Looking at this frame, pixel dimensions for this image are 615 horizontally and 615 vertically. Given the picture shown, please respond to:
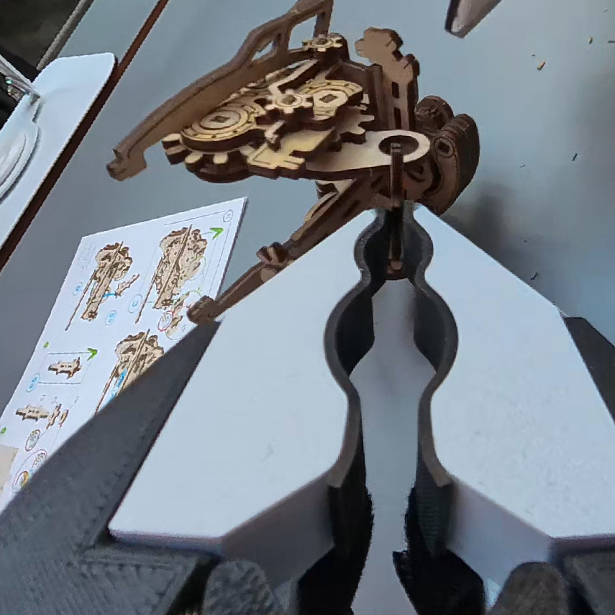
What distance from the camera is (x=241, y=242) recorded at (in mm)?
261

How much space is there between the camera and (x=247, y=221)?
263 mm

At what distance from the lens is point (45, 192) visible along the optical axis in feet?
1.466

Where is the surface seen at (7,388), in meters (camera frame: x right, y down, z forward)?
(-0.157, 0.041, 0.350)

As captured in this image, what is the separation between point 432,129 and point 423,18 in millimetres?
117

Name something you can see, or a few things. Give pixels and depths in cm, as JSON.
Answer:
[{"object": "wooden model", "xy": [308, 125], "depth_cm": 13.9}]

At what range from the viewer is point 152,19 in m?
0.455

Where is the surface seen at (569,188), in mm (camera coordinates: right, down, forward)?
(79, -36, 161)

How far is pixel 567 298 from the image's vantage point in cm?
14.9

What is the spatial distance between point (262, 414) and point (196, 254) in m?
0.206

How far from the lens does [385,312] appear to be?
19.0cm

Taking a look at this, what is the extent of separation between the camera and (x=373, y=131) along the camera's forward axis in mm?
143

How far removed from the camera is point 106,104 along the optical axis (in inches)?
17.30
